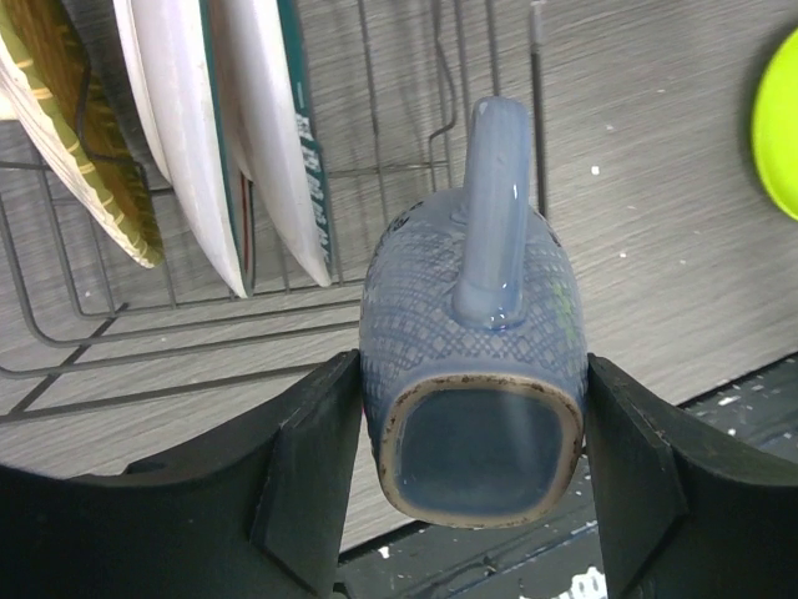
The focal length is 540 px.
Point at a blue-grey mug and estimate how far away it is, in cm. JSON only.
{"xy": [474, 300], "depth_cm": 11.9}
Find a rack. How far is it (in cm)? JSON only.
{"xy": [136, 337], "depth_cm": 30.9}
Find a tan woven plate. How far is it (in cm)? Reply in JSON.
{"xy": [61, 126], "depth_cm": 14.1}
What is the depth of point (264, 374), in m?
0.331
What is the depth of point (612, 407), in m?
0.112
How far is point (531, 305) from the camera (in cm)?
12.6
